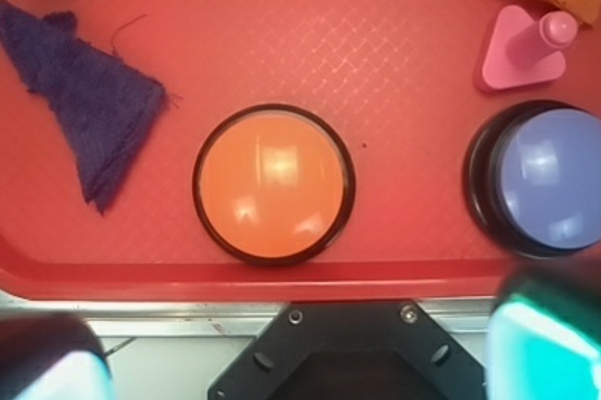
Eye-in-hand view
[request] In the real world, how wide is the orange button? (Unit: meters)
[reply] 0.077 meters or so.
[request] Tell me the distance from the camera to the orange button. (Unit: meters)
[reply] It's roughly 0.243 meters from the lens.
